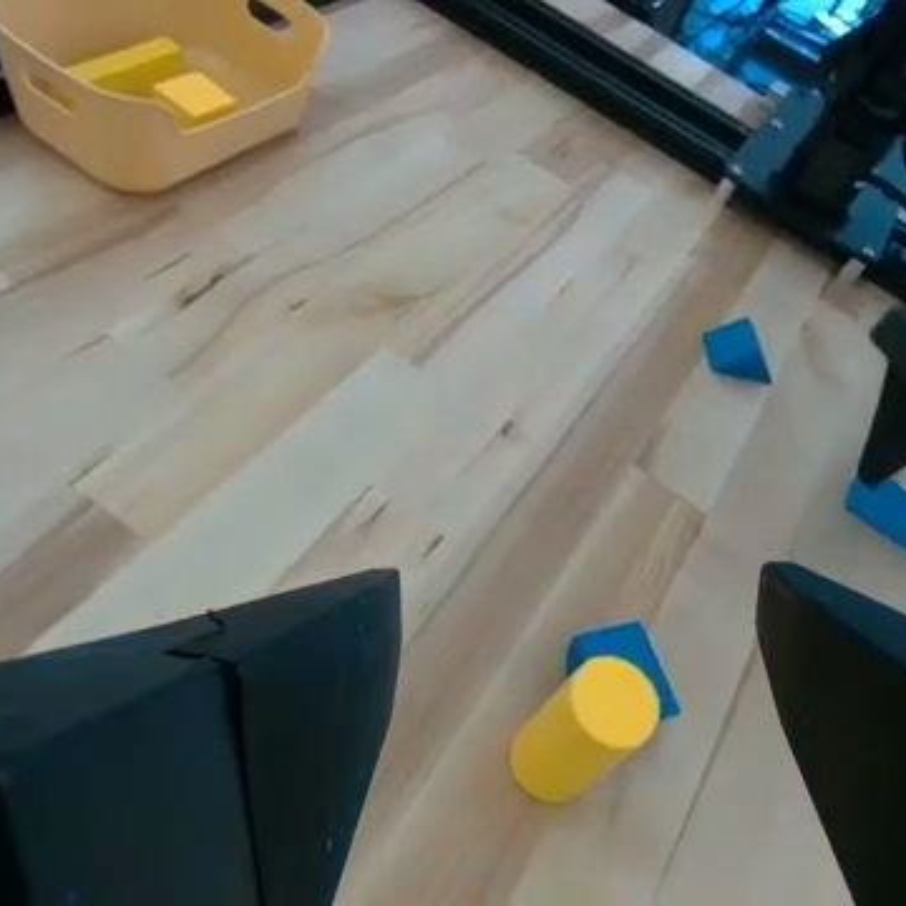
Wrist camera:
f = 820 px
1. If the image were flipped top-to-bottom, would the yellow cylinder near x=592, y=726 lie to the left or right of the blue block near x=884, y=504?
left
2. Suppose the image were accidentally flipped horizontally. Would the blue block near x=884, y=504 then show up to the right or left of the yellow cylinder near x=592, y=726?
left
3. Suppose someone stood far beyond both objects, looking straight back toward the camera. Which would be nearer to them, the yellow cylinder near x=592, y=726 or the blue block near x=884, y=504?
the blue block
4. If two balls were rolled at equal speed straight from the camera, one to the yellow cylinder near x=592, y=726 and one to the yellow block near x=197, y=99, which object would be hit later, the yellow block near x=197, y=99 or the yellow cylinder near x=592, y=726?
the yellow block
